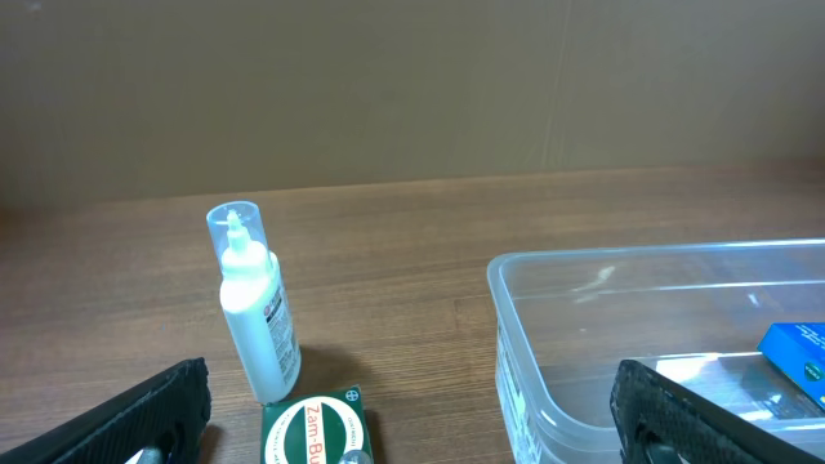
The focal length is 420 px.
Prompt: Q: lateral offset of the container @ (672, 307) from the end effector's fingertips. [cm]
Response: Compared with the fingertips, the container @ (672, 307) sits off to the side by 18.7 cm to the right.

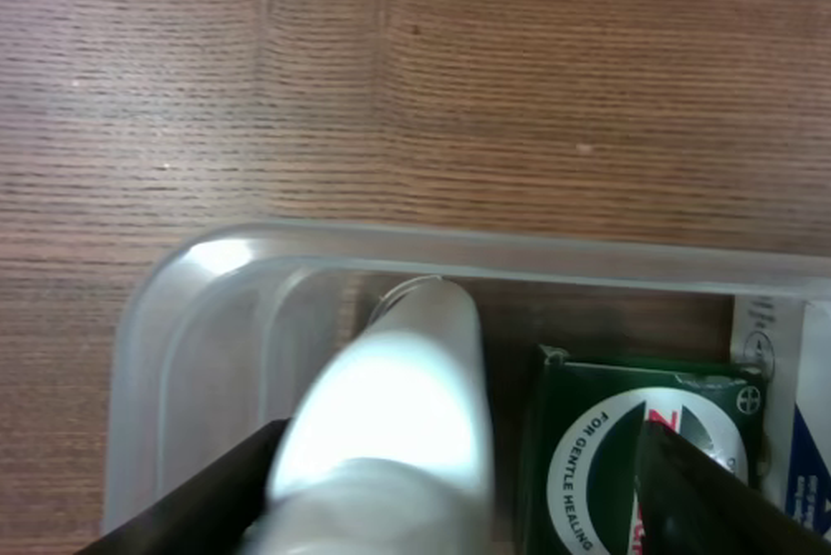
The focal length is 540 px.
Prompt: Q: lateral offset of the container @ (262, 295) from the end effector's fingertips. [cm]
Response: Compared with the fingertips, the container @ (262, 295) sits off to the side by 7.6 cm to the left.

